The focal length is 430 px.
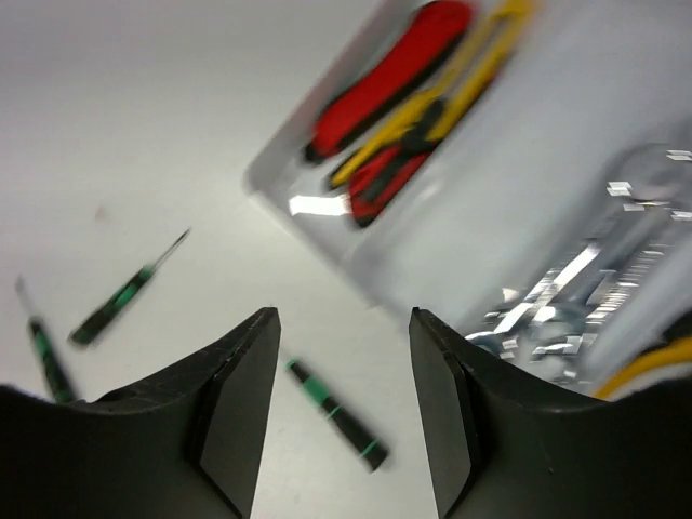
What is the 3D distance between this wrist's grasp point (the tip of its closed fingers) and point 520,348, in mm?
177

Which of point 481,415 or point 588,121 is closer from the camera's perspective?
point 481,415

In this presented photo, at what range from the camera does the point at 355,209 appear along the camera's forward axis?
305mm

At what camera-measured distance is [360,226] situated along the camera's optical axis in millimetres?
312

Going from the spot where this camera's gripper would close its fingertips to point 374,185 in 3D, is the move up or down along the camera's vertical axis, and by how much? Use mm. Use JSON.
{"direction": "up", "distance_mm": 72}

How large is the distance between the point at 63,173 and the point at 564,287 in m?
0.450

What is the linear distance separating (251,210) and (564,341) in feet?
0.811

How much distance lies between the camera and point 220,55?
368mm

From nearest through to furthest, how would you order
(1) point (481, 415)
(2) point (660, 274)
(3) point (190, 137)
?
(1) point (481, 415) < (2) point (660, 274) < (3) point (190, 137)

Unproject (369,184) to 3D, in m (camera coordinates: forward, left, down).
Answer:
(0.301, -0.019, -0.052)

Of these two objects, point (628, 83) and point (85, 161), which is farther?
point (85, 161)

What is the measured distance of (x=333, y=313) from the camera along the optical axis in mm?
321

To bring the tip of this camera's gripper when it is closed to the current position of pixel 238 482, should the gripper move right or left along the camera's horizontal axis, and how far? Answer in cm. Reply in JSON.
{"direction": "left", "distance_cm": 2.4}

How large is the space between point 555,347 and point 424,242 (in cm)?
10.8

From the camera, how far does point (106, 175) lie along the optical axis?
1.299ft

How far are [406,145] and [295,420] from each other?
21.8 centimetres

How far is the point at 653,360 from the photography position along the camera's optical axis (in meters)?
0.246

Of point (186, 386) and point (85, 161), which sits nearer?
point (186, 386)

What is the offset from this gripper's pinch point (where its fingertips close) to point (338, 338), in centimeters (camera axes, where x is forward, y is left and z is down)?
(17.0, 0.2, 4.0)

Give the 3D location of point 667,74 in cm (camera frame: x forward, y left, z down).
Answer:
(26.4, -20.4, -11.5)

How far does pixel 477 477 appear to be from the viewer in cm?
7.3

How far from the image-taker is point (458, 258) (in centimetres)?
29.4

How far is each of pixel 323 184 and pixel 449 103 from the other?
0.353 feet

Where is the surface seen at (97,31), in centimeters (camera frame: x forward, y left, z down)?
(41.2, 23.9, -22.1)

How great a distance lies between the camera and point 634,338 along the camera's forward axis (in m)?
0.257

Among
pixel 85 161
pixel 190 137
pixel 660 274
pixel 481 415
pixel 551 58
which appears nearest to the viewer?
pixel 481 415

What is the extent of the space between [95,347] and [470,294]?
33.2cm
